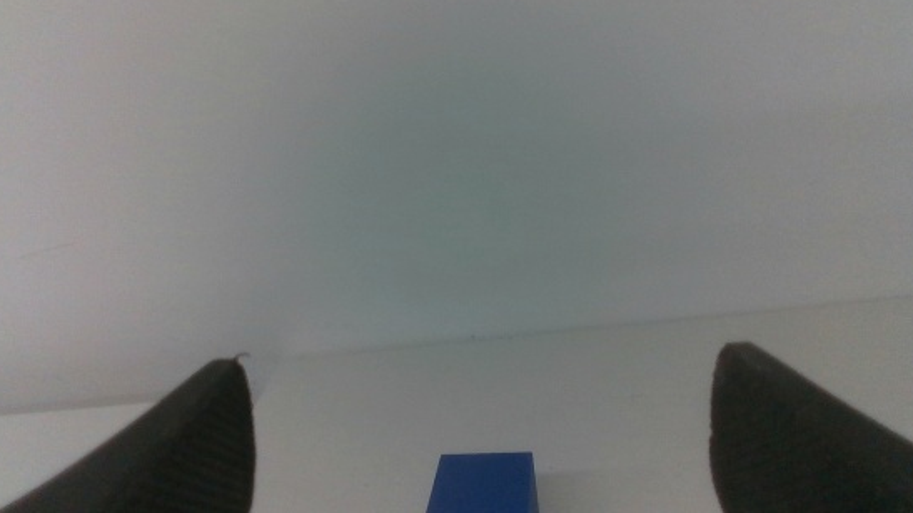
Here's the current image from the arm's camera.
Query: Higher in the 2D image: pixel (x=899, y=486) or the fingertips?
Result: the fingertips
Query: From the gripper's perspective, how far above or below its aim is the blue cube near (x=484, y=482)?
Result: down 19.2cm
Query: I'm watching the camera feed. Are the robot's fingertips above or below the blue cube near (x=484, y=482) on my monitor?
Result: above
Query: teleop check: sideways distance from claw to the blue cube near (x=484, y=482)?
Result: right 1.1cm
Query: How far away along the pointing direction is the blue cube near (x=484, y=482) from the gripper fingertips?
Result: roughly 20.9cm
